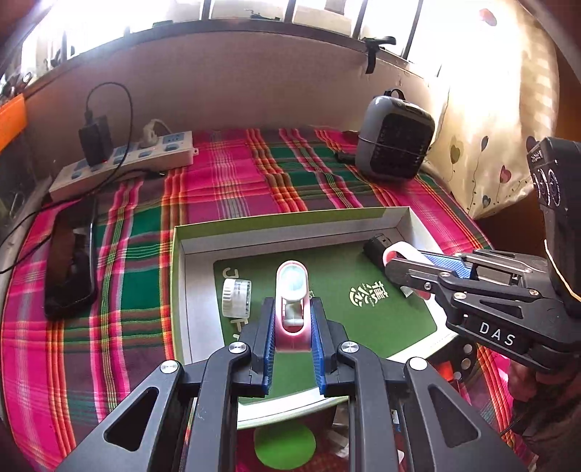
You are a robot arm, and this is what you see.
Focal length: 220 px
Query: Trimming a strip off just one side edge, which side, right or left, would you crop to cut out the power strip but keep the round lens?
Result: left
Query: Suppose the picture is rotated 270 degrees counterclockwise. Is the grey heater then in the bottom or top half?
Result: bottom
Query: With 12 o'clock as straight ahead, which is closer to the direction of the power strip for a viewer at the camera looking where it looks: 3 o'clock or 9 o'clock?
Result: 9 o'clock
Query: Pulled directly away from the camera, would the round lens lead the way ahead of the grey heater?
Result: no
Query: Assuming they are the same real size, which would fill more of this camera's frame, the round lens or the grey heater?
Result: the round lens
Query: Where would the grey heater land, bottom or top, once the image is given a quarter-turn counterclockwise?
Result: top
